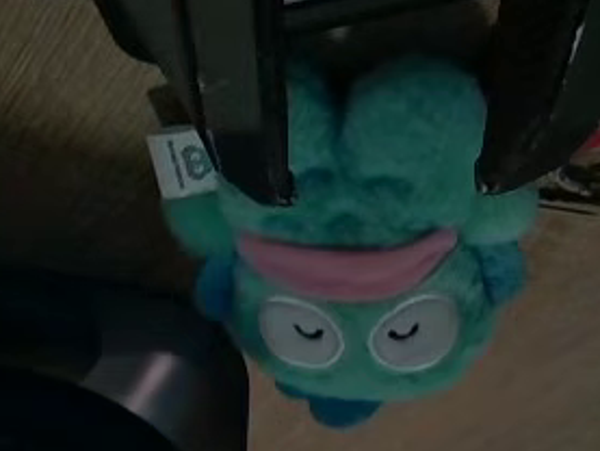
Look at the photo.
1. i need the depth for the plush @ (367, 274)
Give it in m. Format: JSON
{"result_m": 0.203}
2. If I'm looking through this camera, how far away is the surface at (135, 339)? Give it in m. Format: JSON
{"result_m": 0.273}
3. I need to know: is the surface at (226, 241) over 0.4 m from the camera? Format: JSON
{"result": false}
